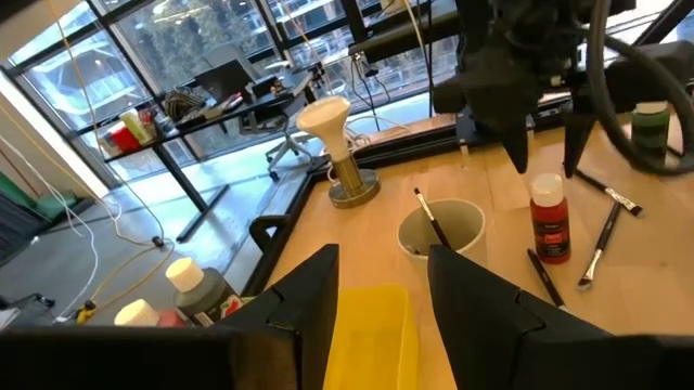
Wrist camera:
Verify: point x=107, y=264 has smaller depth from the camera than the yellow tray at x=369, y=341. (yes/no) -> No
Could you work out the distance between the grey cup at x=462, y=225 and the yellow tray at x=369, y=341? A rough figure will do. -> 16 centimetres
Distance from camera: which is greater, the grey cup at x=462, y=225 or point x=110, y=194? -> Point x=110, y=194
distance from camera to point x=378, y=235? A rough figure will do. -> 53 centimetres
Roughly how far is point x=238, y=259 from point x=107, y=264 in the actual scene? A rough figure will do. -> 143 centimetres
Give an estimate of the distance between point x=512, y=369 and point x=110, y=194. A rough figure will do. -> 545 centimetres
